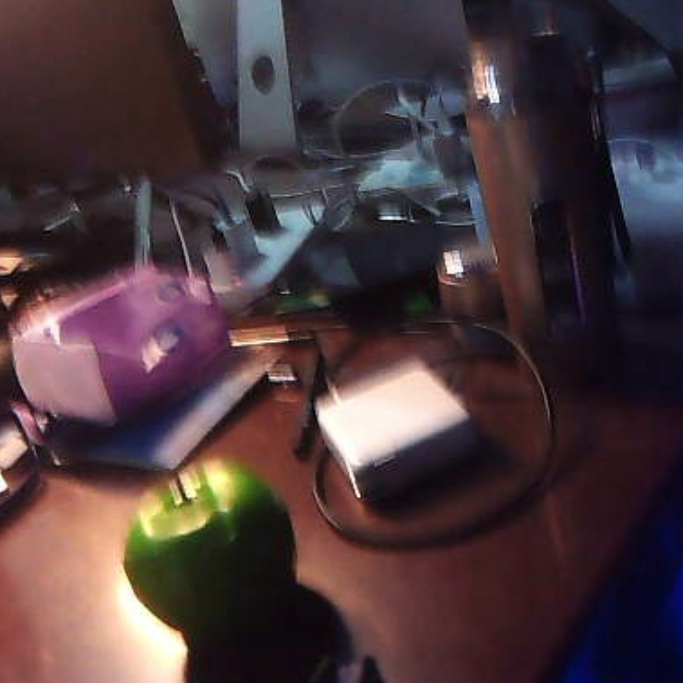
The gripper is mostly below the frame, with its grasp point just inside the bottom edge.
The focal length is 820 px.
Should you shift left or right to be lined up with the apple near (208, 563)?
left
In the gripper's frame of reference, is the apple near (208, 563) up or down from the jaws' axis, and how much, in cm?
down: 19.1
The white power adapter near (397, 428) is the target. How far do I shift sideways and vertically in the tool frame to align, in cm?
left: 1.5 / down: 21.2
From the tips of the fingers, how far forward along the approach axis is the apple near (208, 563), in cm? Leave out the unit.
20.1
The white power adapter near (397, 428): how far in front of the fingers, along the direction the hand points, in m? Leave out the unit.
0.332
